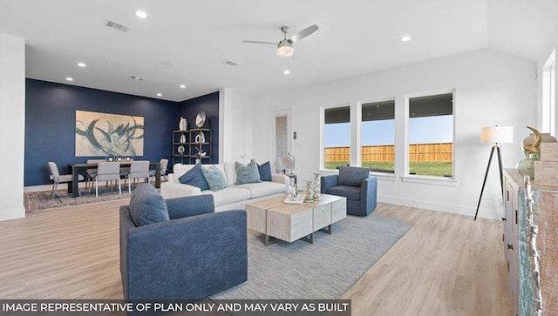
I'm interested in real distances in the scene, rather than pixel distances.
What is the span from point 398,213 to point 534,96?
274cm

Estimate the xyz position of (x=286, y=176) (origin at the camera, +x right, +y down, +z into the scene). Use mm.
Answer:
(151, 373, 4965)

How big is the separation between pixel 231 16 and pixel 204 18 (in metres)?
0.38

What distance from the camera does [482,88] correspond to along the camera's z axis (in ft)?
13.7

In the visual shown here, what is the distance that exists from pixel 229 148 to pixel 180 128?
2.53 m

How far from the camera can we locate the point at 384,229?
11.4 feet

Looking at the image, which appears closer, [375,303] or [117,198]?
[375,303]

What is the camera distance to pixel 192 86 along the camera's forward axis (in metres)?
6.79

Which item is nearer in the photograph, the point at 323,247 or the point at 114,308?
the point at 114,308

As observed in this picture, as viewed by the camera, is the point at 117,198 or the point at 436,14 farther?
the point at 117,198

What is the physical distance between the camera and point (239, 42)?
398 centimetres

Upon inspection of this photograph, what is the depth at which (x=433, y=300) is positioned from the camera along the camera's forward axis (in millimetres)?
1867

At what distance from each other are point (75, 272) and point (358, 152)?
206 inches

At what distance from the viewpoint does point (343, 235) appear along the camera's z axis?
3.22 m

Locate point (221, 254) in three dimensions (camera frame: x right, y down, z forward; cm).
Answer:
(-45, 75, 189)

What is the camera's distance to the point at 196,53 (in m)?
4.46

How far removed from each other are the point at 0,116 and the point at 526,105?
27.0 feet

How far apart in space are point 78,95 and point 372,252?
8391 mm

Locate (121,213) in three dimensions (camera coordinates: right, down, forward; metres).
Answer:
(-1.31, 0.47, 2.04)

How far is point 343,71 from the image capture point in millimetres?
5375

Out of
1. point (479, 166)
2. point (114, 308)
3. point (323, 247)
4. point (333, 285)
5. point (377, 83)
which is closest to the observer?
point (114, 308)

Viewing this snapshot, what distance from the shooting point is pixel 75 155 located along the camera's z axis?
6.88 meters

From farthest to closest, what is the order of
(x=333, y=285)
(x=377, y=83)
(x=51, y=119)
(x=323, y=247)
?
(x=51, y=119), (x=377, y=83), (x=323, y=247), (x=333, y=285)
